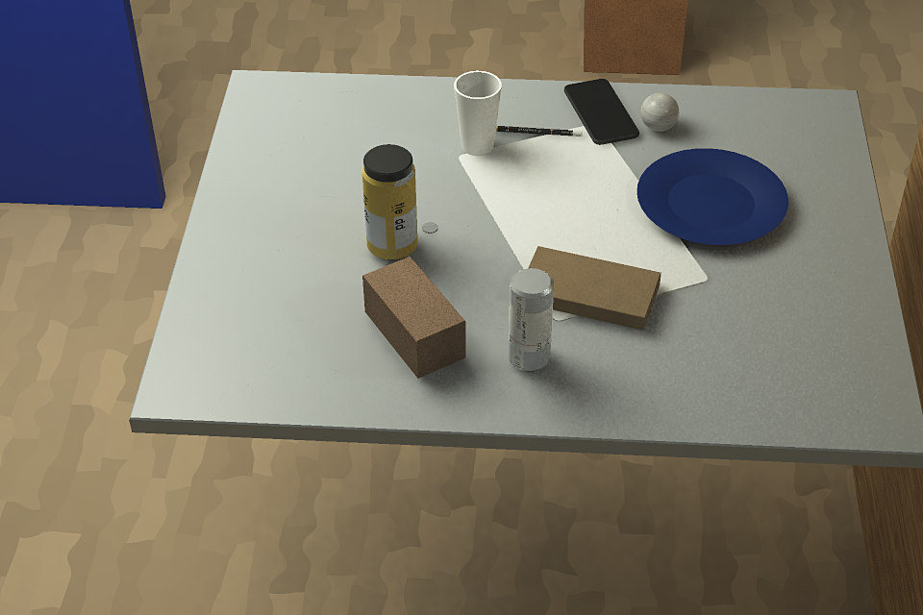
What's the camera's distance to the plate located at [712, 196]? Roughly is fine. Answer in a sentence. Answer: It's 2.1 m away.
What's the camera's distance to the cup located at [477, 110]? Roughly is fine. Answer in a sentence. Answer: It's 2.1 m away.
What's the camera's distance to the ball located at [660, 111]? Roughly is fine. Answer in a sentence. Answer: It's 2.2 m away.
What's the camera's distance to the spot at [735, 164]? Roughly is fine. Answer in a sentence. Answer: It's 2.2 m away.
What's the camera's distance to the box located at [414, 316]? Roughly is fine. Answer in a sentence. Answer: It's 1.9 m away.
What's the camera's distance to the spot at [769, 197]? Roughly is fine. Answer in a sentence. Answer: It's 2.1 m away.
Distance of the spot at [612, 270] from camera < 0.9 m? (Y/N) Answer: N
